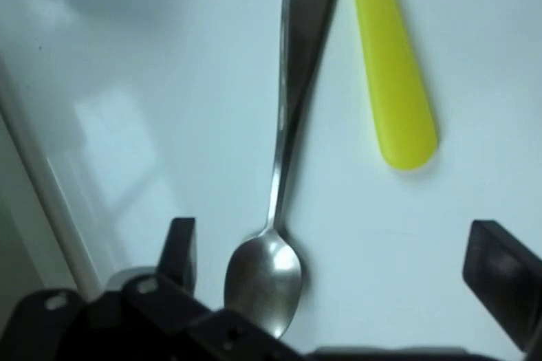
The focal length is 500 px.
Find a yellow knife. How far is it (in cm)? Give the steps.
Location: (391, 70)
Edge pixels: (362, 54), (413, 44)
Apparent span = sqrt((413 - 362)**2 + (54 - 44)**2) = 52 px
Real span ~ 1.9 cm
Distance = focal length * real span / apparent span = 500 * 1.9 / 52 = 18.3 cm
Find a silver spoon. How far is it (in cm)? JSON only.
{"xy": [282, 156], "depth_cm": 21.3}
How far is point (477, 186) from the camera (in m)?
0.21
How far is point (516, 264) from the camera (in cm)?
13.2
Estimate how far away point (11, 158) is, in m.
0.23
